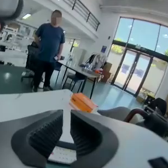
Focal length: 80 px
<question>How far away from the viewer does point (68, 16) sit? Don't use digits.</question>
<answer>Two hundred fifty-four centimetres.</answer>
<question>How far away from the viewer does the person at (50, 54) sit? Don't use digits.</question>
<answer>One hundred thirty-seven centimetres.</answer>
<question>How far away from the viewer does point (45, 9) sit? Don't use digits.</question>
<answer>One hundred ninety-one centimetres.</answer>
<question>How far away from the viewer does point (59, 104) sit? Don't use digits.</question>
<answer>Forty-seven centimetres.</answer>
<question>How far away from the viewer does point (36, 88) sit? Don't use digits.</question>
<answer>One hundred eighty centimetres.</answer>
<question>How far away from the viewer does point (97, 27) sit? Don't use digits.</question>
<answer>Four hundred twenty-nine centimetres.</answer>
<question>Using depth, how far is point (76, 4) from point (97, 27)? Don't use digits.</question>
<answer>Two hundred three centimetres.</answer>
